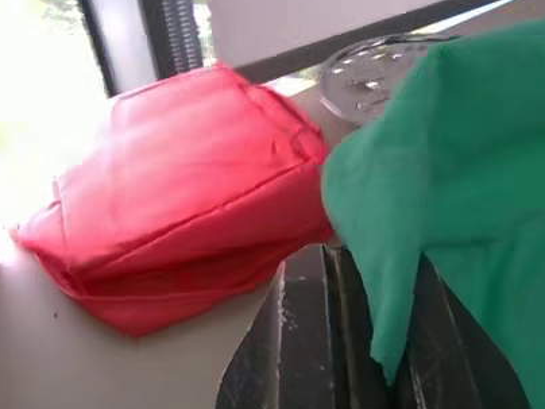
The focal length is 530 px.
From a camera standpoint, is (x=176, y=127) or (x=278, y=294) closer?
(x=278, y=294)

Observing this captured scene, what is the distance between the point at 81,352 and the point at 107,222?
8.7 cm

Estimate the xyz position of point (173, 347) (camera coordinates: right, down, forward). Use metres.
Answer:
(-0.058, 0.083, 0.308)

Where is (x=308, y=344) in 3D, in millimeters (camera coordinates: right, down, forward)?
(4, 16, 62)

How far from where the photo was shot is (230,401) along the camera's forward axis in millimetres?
60

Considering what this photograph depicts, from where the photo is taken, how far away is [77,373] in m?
0.304

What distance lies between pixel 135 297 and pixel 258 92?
0.849ft

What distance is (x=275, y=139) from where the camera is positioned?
411 mm

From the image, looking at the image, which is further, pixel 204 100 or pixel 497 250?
pixel 204 100

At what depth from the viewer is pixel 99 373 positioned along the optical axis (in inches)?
11.88

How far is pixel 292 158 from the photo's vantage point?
38.2 centimetres

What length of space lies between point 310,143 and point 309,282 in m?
0.333

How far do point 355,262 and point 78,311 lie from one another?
311mm

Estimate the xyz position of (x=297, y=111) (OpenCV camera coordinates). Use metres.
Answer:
(0.021, -0.078, 0.450)

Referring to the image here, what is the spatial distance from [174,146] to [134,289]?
0.147m

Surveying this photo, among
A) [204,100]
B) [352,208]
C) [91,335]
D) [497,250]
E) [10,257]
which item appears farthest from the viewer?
[204,100]

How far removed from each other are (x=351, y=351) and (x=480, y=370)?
0.049 feet

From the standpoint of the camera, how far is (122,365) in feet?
0.996

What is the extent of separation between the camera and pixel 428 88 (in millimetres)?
89

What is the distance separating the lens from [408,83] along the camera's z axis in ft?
0.293

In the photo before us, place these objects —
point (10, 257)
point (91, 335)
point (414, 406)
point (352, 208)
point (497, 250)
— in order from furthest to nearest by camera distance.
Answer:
point (10, 257), point (91, 335), point (497, 250), point (352, 208), point (414, 406)

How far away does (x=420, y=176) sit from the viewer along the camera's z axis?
0.079 metres

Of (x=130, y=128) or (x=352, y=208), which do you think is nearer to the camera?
(x=352, y=208)
